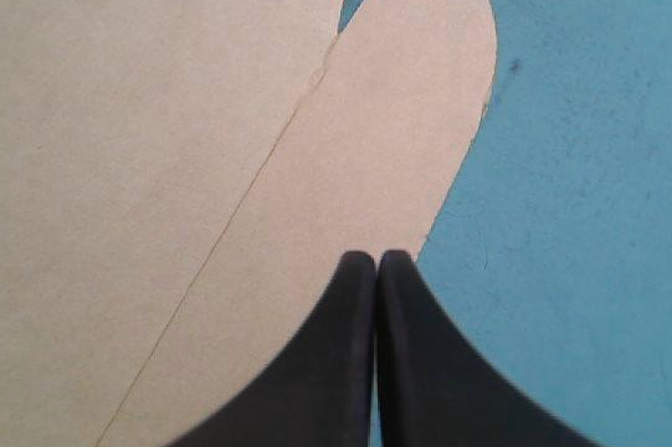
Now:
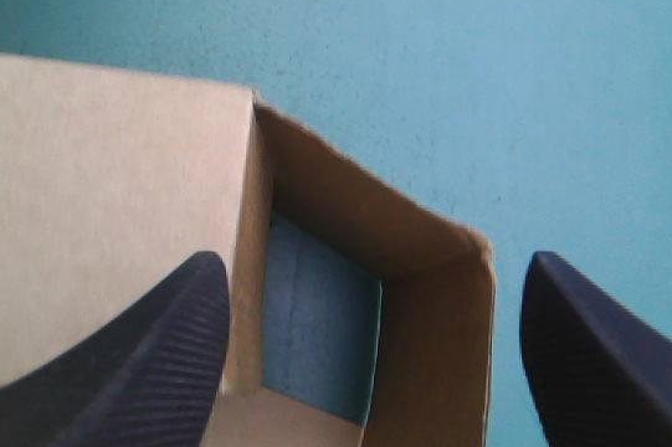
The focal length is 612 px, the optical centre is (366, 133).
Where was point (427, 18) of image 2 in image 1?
out of view
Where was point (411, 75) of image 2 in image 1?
[651, 11]
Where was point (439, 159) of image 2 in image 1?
[651, 102]
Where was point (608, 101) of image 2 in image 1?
out of view
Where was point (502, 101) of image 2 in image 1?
out of view
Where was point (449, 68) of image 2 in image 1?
out of view
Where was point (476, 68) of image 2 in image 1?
out of view
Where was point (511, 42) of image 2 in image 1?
out of view
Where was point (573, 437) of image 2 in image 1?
on the gripper
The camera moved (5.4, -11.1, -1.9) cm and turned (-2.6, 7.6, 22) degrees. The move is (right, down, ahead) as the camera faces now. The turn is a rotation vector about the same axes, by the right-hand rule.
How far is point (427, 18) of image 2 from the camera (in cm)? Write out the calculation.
Same point in image 1: out of view, so can't triangulate
Estimated depth ≈ 45.5 cm
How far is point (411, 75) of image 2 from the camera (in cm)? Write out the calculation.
Same point in image 1: (651, 11)
Lens distortion: small
Without the rotation = (651, 11) rotated by (2.6, -7.6, -22) degrees = (494, -92)
Parallax in y = -92 − 75 = -167 px
Pixels from centre = -92 − 133 = -225 px
Depth = (focal length × move down − pixels from centre × move ahead) ÷ parallax = (612 × (-11.1) − (-225) × (-1.9)) ÷ (-167) = (-6793.2 − 427.5) ÷ (-167) = -7220.7 ÷ (-167) = 43.2 cm
